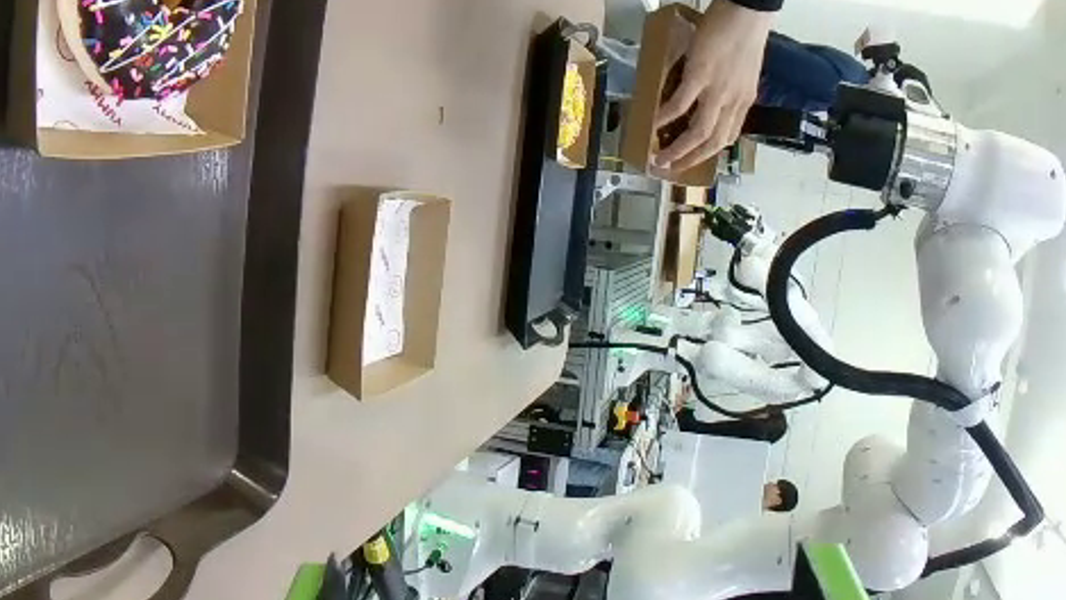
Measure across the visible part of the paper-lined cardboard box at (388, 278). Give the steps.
Actual size: about 15.4 cm
Edge pixels: (378, 393), (396, 192)
Size in pixels = sqrt((396 - 378)^2 + (393 - 192)^2) = 202 px
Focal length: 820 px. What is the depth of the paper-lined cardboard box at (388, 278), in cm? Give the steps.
Distance from the camera = focal length * actual size / size in pixels = 820 * 15.4 / 202 = 62.5 cm
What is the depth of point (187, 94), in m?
0.343
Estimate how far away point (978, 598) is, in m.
3.716
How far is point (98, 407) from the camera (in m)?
0.335
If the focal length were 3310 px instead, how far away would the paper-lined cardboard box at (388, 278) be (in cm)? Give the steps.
Distance from the camera = focal length * actual size / size in pixels = 3310 * 15.4 / 202 = 252.3 cm
